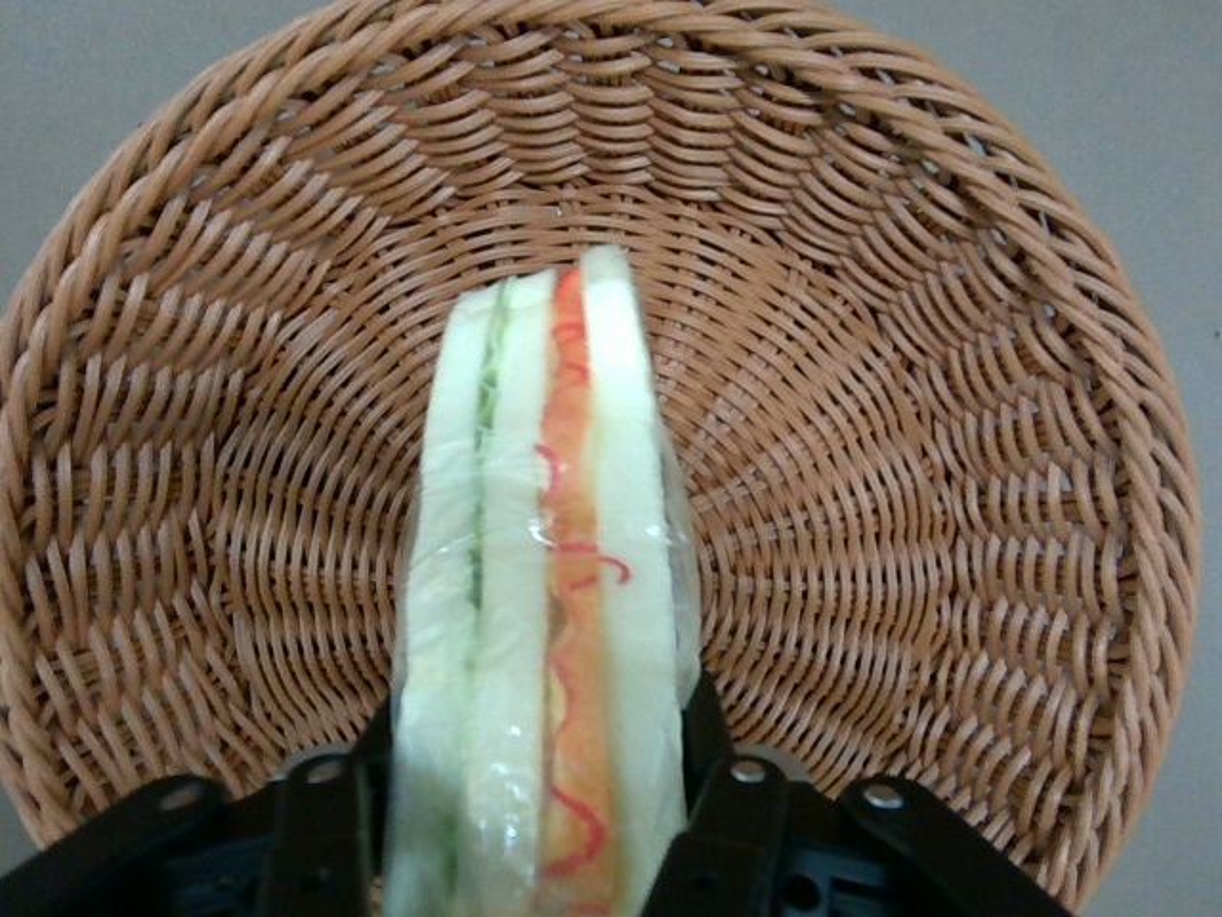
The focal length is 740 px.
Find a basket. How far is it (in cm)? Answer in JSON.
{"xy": [917, 480], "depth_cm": 21.1}
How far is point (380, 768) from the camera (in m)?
0.12
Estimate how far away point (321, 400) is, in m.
0.21
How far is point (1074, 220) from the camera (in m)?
0.16
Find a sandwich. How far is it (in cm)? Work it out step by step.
Location: (545, 631)
Endpoints: (407, 577), (697, 591)
Size in the image = sqrt((697 - 407)^2 + (591 - 577)^2) = 290 px
Actual size: about 5.4 cm
Distance from the camera = focal length * actual size / size in the image = 740 * 5.4 / 290 = 13.8 cm
